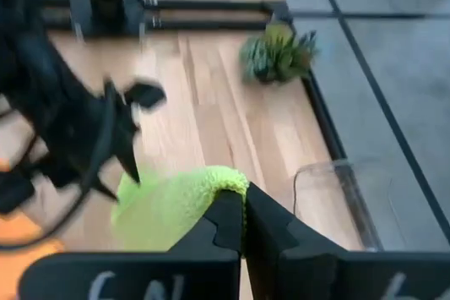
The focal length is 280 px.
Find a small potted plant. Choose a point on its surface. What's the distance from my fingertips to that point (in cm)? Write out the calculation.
Where the fingertips would meet: pixel (246, 195), depth ≈ 10.9 cm
Small potted plant: pixel (278, 54), depth ≈ 47.5 cm
Ahead = object depth - fingertip depth = 47.5 - 10.9 = 36.6 cm
Right of the fingertips ≈ 9.1 cm
Down from the fingertips ≈ -18.1 cm
Straight-line distance = √(ahead² + right² + down²) = √(36.6² + 9.1² + (-18.1)²) = 41.8 cm
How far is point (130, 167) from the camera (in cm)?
31.0
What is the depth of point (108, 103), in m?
0.222
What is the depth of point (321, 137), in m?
0.530
